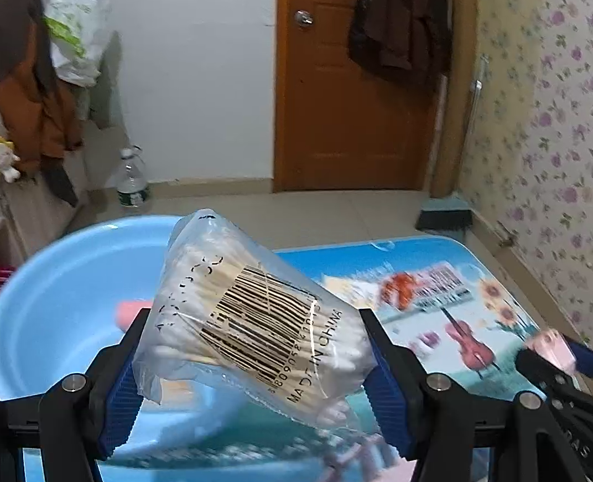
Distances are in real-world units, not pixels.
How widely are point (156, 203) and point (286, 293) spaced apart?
1685 millimetres

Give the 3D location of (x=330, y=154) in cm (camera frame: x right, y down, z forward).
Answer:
(18.4, -45.2, 174.1)

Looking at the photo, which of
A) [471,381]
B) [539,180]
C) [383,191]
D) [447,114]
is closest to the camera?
[471,381]

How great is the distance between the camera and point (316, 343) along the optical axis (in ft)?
0.301

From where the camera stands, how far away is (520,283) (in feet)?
4.186

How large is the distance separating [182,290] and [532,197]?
1542mm

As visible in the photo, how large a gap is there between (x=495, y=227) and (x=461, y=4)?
110.9cm

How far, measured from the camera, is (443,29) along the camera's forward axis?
1264 mm

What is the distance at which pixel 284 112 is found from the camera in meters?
1.568

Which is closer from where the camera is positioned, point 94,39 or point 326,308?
point 326,308

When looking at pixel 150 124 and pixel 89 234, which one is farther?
pixel 150 124

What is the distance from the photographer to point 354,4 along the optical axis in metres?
1.308

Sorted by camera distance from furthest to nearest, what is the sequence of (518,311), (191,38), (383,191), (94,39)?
1. (383,191)
2. (191,38)
3. (94,39)
4. (518,311)

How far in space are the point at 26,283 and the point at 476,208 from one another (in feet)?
5.949

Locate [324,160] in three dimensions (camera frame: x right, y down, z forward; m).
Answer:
(0.152, -0.420, 1.758)

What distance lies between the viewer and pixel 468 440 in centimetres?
5.6

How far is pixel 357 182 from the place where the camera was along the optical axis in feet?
6.135

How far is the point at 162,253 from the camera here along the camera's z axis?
13.46 inches

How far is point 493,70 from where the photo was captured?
1.288 meters

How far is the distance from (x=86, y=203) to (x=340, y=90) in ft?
4.776

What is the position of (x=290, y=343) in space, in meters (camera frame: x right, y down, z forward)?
(-0.001, 0.028, 0.091)

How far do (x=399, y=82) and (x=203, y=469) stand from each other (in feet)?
5.854

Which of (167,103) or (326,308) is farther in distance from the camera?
(167,103)
